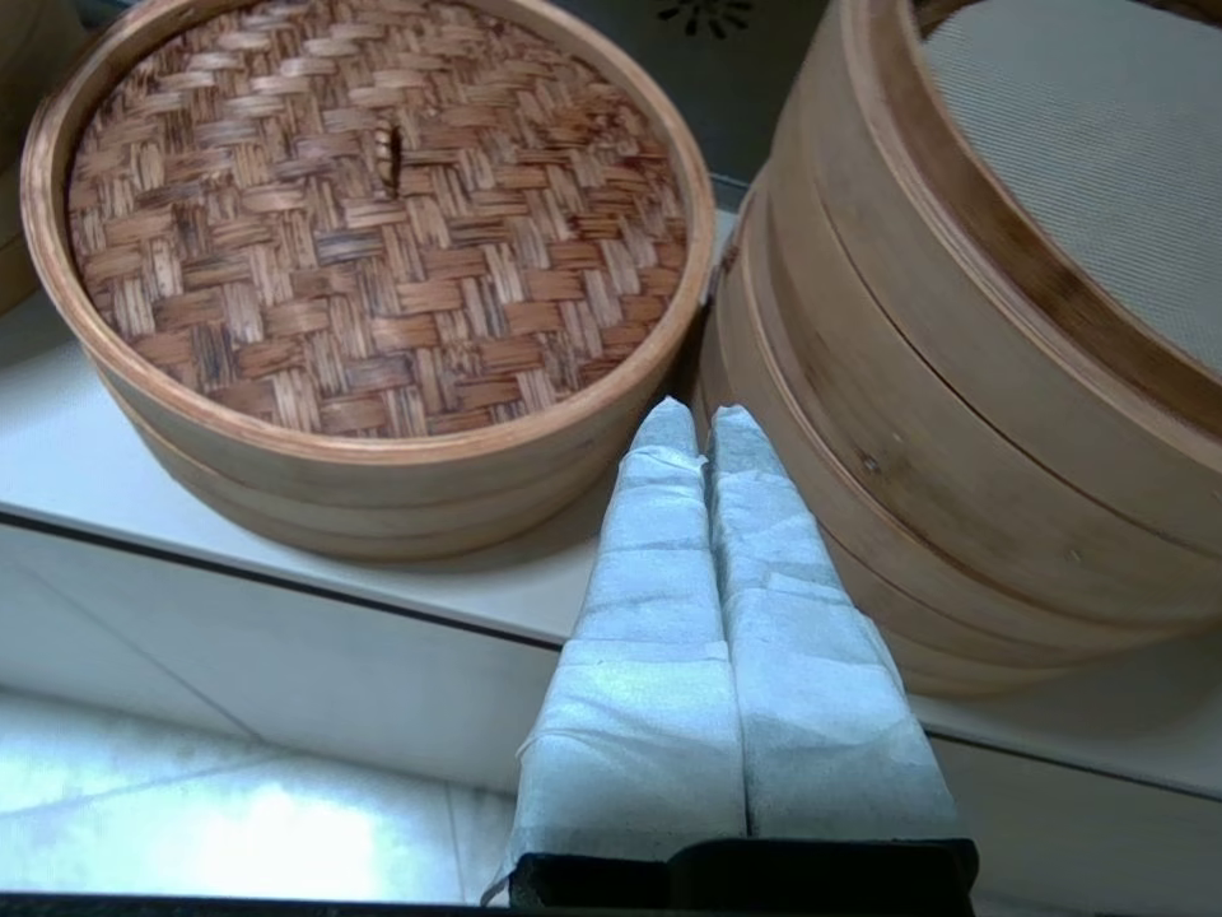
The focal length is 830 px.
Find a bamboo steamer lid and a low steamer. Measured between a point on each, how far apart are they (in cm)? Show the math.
Bamboo steamer lid: pixel (372, 217), depth ≈ 32.3 cm
Low steamer: pixel (372, 492), depth ≈ 29.9 cm
Gap in the image plane ≈ 10.7 cm
Depth gap = 32.3 − 29.9 = 2.4 cm
Total distance = √(gap in the image plane² + depth gap²) = √(10.7² + 2.4²) = 11.0 cm
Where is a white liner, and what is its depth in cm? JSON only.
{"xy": [1186, 187], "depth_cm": 27.7}
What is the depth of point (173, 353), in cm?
29.0
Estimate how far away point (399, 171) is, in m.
0.334
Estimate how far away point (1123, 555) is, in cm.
24.1
